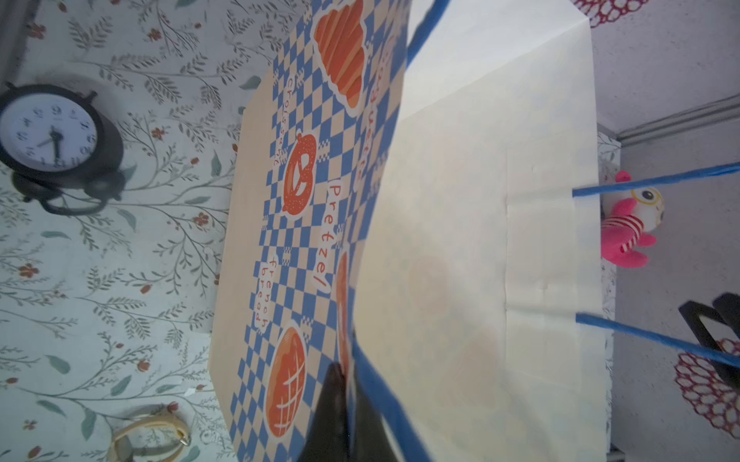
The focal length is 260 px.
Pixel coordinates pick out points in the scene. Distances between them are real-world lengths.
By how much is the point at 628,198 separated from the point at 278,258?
765mm

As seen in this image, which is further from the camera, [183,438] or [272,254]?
[183,438]

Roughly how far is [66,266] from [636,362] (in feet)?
3.552

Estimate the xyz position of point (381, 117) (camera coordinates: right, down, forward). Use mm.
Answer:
(11, -35, 87)

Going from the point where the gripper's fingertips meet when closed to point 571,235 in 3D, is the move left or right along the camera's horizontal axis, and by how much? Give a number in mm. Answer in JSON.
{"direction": "right", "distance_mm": 189}

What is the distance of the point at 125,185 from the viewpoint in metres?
0.293

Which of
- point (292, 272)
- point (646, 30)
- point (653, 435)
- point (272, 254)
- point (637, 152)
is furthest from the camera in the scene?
point (637, 152)

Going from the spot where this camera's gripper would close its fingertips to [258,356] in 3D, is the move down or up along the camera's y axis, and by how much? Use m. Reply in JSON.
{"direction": "down", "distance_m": 0.024}

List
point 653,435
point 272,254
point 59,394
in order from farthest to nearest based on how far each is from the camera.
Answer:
point 653,435 > point 59,394 > point 272,254

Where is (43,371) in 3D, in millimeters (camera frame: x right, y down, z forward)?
(-309, 136, 261)

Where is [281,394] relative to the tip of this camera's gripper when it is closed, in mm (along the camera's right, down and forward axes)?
(-33, 28, 38)

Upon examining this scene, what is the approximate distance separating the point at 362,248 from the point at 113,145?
0.330 meters

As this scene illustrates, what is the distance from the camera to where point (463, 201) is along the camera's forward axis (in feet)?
0.840

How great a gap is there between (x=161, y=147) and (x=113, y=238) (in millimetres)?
110

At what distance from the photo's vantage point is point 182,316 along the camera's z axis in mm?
306

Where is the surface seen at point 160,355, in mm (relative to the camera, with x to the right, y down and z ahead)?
(-214, 136, 297)

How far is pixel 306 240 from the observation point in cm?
13.5

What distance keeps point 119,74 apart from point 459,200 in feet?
1.311

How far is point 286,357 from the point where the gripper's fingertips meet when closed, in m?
0.051

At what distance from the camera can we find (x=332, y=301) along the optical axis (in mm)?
110

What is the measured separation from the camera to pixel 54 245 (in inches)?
10.58

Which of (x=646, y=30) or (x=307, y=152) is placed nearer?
(x=307, y=152)

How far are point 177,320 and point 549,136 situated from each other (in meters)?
0.416

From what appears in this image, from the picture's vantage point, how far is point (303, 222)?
0.140m

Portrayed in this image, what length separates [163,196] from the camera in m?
0.305

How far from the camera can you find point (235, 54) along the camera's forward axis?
0.342 metres

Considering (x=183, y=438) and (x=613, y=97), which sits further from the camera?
(x=613, y=97)
